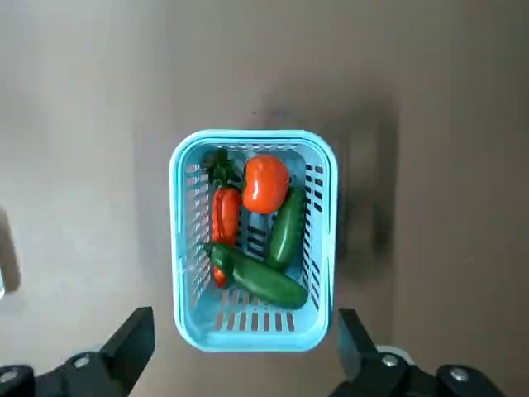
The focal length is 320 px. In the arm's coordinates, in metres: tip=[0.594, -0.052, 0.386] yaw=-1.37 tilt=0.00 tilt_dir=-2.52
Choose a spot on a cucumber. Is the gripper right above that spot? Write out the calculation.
Cucumber: pixel (269, 284)
Where the gripper would land: (260, 211)
Offset right in the picture ≈ 0.012 m
Offset up in the picture ≈ -0.108 m
Picture right, in the arm's axes = (cos(yaw), sin(yaw)) = (cos(-1.37), sin(-1.37)) = (0.199, -0.980)
Picture up, in the arm's axes = (-sin(yaw), cos(yaw)) = (0.980, 0.199)
Move = offset right * picture right + offset up * picture up = 0.012 * (0.199, -0.980) + (-0.108) * (0.980, 0.199) = (-0.103, -0.033) m
Goal = tip + move = (0.594, -0.052) + (-0.103, -0.033) = (0.491, -0.085) m
Length of the move = sqrt((-0.103)^2 + (-0.033)^2) = 0.108 m
Lined up (within 0.02 m)? 0.108 >= 0.02, so no
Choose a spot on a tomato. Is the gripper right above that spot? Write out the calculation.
Tomato: pixel (267, 173)
Where the gripper would land: (260, 211)
Offset right in the picture ≈ 0.010 m
Offset up in the picture ≈ 0.056 m
Picture right, in the arm's axes = (cos(yaw), sin(yaw)) = (cos(-1.37), sin(-1.37)) = (0.199, -0.980)
Picture up, in the arm's axes = (-sin(yaw), cos(yaw)) = (0.980, 0.199)
Move = offset right * picture right + offset up * picture up = 0.010 * (0.199, -0.980) + 0.056 * (0.980, 0.199) = (0.057, 0.001) m
Goal = tip + move = (0.594, -0.052) + (0.057, 0.001) = (0.651, -0.051) m
Length of the move = sqrt(0.057^2 + 0.001^2) = 0.057 m
Lined up (within 0.02 m)? 0.057 >= 0.02, so no
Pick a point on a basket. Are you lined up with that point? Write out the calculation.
Basket: pixel (219, 320)
Where the gripper would land: (260, 211)
Offset right in the picture ≈ -0.059 m
Offset up in the picture ≈ -0.149 m
Picture right, in the arm's axes = (cos(yaw), sin(yaw)) = (cos(-1.37), sin(-1.37)) = (0.199, -0.980)
Picture up, in the arm's axes = (-sin(yaw), cos(yaw)) = (0.980, 0.199)
Move = offset right * picture right + offset up * picture up = -0.059 * (0.199, -0.980) + (-0.149) * (0.980, 0.199) = (-0.158, 0.028) m
Goal = tip + move = (0.594, -0.052) + (-0.158, 0.028) = (0.436, -0.024) m
Length of the move = sqrt((-0.158)^2 + 0.028^2) = 0.160 m
Lined up (within 0.02 m)? 0.160 >= 0.02, so no
